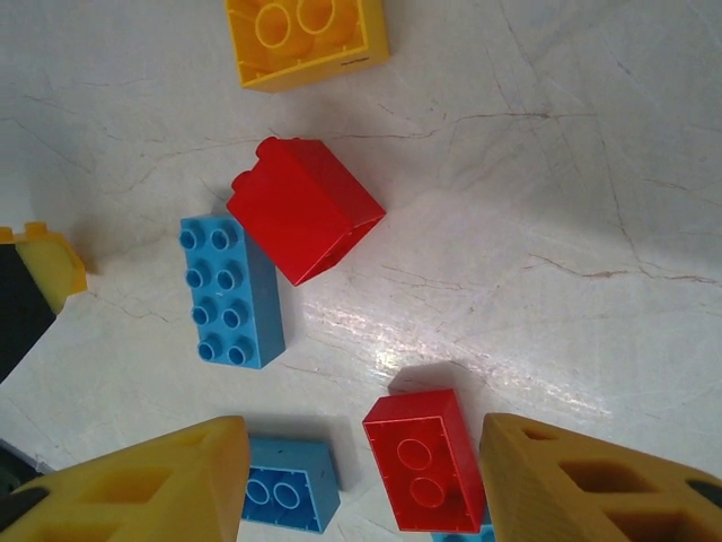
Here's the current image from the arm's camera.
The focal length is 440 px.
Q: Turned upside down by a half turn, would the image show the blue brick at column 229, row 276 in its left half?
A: No.
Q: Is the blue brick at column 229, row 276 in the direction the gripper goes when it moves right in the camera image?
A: No.
